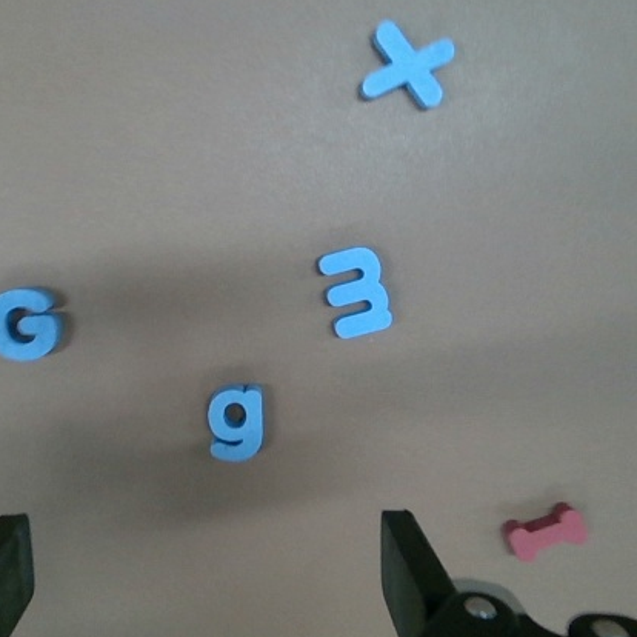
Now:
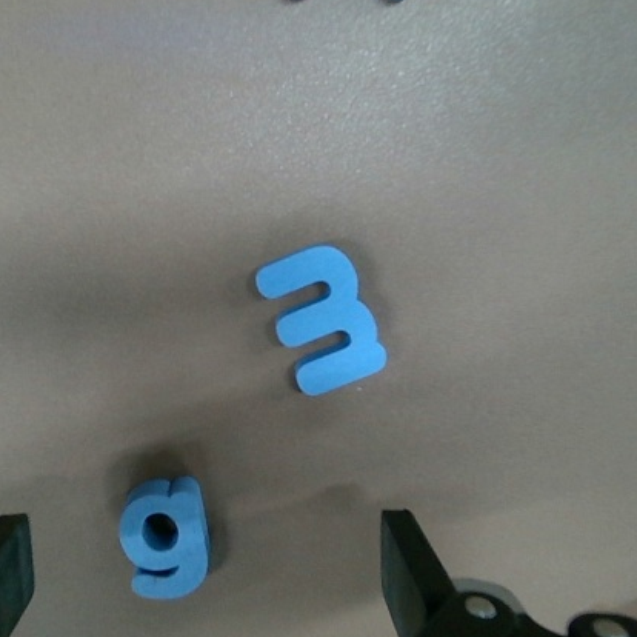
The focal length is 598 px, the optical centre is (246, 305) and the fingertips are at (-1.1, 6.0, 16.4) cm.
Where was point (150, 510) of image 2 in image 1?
[230, 399]
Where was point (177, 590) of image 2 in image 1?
[239, 456]
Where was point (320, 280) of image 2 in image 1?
[358, 268]
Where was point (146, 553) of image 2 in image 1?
[224, 428]
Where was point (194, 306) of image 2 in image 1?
[278, 275]
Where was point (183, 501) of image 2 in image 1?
[253, 396]
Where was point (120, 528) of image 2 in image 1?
[209, 410]
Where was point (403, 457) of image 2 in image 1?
[395, 387]
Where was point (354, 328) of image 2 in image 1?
[374, 300]
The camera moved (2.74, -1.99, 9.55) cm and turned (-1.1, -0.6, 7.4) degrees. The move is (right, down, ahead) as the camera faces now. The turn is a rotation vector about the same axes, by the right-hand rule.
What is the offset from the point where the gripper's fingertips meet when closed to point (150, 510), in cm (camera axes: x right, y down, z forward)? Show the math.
Match in image 1: (230, 399)
Lens distortion: small
Corrected for the turn = (230, 399) rotated by (1.1, 0.6, -7.4) degrees = (248, 388)
Parallax in y = 388 - 510 = -122 px
Pixels from centre = 388 - 305 = 83 px
Depth = (focal length * move down - pixels from centre * move ahead) / parallax = (598 * (-1.99) - 83 * 9.55) / (-122) = (-1190.02 - 792.65) / (-122) = -1982.67 / (-122) = 16.3 cm
Right of the camera = (x - centre x) * depth / focal length = (150 - 246) * 16.3 / 598 = -2.6 cm
Down from the camera = (y - centre y) * depth / focal length = (510 - 305) * 16.3 / 598 = 5.6 cm
From the fingertips = (right, down, depth) - fingertips = (-2.6, 5.6, 16.3) - (-1.1, 6.0, 16.4) = (-1.5, -0.4, -0.1) cm
Is that point where the fingertips would close? yes
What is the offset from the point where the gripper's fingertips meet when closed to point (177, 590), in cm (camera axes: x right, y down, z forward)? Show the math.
Match in image 1: (239, 456)
Lens distortion: small
Corrected for the turn = (239, 456) rotated by (1.1, 0.6, -7.4) degrees = (264, 443)
Parallax in y = 443 - 590 = -147 px
Pixels from centre = 443 - 305 = 138 px
Depth = (focal length * move down - pixels from centre * move ahead) / parallax = (598 * (-1.99) - 138 * 9.55) / (-147) = (-1190.02 - 1317.9) / (-147) = -2507.92 / (-147) = 17.1 cm
Right of the camera = (x - centre x) * depth / focal length = (177 - 246) * 17.1 / 598 = -2.0 cm
Down from the camera = (y - centre y) * depth / focal length = (590 - 305) * 17.1 / 598 = 8.1 cm
From the fingertips = (right, down, depth) - fingertips = (-2.0, 8.1, 17.1) - (-1.1, 6.0, 16.4) = (-0.9, 2.1, 0.7) cm
Is that point where the fingertips would close? no
